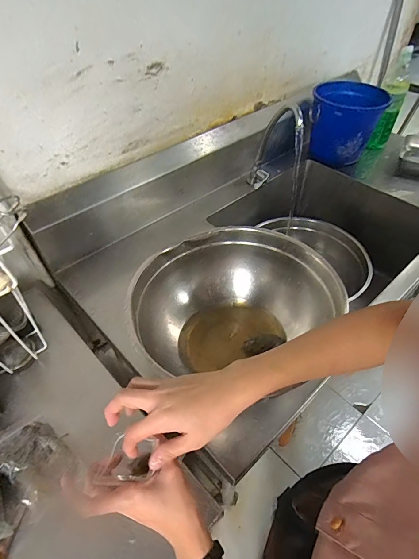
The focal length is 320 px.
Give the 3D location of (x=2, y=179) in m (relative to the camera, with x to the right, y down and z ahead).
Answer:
(-0.373, -0.175, 0.607)

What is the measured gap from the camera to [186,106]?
31.31 inches

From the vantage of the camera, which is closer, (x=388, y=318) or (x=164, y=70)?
(x=388, y=318)

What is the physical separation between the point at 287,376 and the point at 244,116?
79.4 cm

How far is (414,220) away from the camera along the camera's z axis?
3.016 ft

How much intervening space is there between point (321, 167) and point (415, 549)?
0.994 m

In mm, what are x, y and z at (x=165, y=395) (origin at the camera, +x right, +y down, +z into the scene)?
(-43, 117, 306)

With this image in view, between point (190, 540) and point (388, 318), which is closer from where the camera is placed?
point (190, 540)

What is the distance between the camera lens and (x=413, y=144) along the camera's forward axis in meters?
1.110

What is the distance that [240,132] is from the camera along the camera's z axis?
2.982 ft

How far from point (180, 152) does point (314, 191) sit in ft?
1.483

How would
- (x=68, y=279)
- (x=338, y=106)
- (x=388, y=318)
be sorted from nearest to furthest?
(x=388, y=318) < (x=68, y=279) < (x=338, y=106)

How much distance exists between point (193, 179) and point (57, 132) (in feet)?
1.145

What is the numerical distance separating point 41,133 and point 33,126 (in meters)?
0.016

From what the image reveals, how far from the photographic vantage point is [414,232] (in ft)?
3.031

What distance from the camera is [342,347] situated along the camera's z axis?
0.330m

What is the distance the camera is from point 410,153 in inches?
44.56

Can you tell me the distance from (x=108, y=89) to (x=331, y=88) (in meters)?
0.728

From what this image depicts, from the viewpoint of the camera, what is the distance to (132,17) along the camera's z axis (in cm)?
62.8

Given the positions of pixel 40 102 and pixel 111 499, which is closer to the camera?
pixel 111 499

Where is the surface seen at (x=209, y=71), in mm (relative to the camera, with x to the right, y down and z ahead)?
(4, -467, 782)

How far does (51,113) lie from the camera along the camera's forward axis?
0.613m

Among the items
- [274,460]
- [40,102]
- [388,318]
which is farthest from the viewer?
[274,460]
